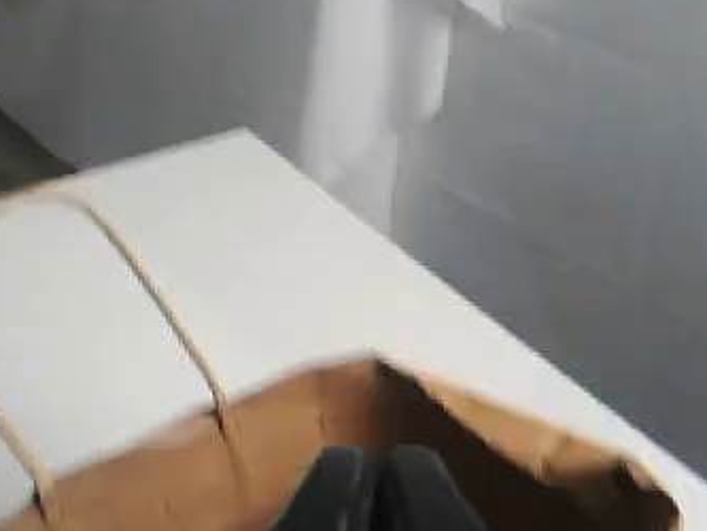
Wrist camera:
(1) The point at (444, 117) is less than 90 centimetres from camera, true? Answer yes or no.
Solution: no
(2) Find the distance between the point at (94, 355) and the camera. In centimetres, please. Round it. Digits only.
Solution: 76
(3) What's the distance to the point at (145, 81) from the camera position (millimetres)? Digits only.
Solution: 1662
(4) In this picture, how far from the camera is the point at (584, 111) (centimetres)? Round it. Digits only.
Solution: 110
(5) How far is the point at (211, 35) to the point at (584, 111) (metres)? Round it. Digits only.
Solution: 0.58
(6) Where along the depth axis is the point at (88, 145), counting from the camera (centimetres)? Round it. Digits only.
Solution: 194
